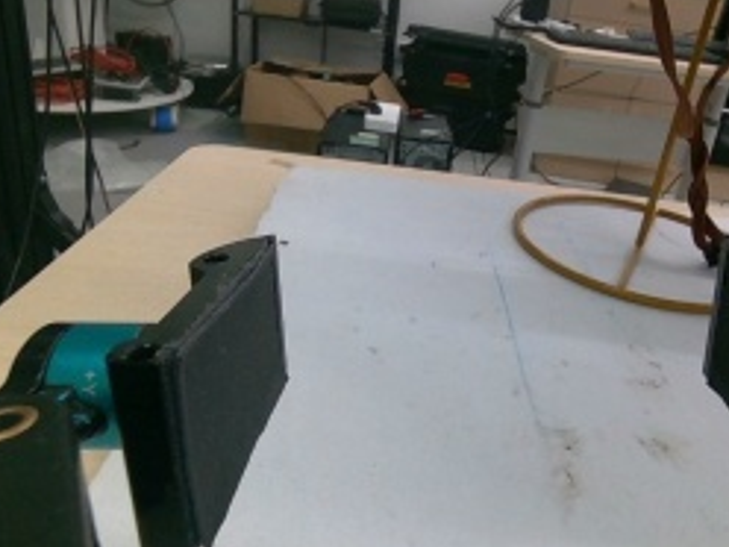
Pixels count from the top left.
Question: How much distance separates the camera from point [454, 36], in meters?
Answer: It's 2.715 meters away.

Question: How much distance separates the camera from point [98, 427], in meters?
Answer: It's 0.077 meters away.

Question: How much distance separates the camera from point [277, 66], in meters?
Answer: It's 2.720 meters away.

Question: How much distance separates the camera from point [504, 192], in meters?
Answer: It's 0.470 meters away.

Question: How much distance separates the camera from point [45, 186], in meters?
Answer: It's 1.186 meters away.

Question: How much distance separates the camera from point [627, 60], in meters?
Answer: It's 1.383 meters away.

